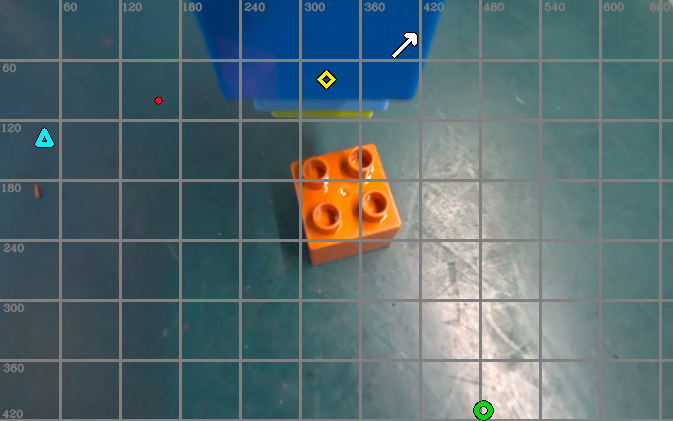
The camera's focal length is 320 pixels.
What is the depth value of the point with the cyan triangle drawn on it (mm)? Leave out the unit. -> 138
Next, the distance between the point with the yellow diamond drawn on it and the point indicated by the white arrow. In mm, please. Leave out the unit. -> 20
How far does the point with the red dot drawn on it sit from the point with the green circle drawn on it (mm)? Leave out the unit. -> 173
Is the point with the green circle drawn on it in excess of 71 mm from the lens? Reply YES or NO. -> YES
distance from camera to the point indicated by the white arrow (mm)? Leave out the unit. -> 66
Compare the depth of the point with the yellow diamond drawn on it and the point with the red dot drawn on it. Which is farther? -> point with the red dot drawn on it
